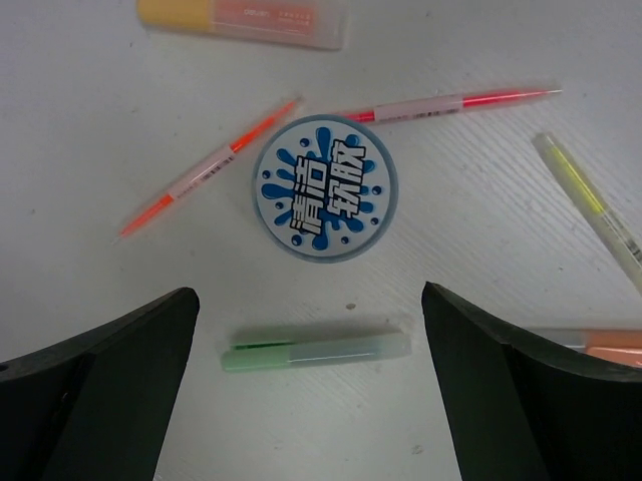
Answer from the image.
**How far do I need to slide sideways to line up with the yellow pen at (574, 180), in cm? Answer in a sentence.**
To be in line with the yellow pen at (574, 180), the fingertips should slide 14.8 centimeters right.

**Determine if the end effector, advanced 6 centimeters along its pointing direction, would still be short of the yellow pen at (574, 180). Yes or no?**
yes

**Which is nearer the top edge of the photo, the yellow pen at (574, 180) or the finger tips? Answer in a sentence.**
The yellow pen at (574, 180) is nearer the top of the photo than the finger tips.

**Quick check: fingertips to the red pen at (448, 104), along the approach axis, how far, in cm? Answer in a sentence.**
Depth-wise, along the approach, the red pen at (448, 104) lies in front of the fingers by 11.9 centimeters.

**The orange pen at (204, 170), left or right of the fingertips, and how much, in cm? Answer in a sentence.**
The lateral shift required before the jaws line up with the orange pen at (204, 170) is 6.7 centimeters left.

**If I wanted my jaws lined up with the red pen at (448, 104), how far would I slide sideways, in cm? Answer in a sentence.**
The lateral move that lines the hand up with the red pen at (448, 104) is 7.6 centimeters right.

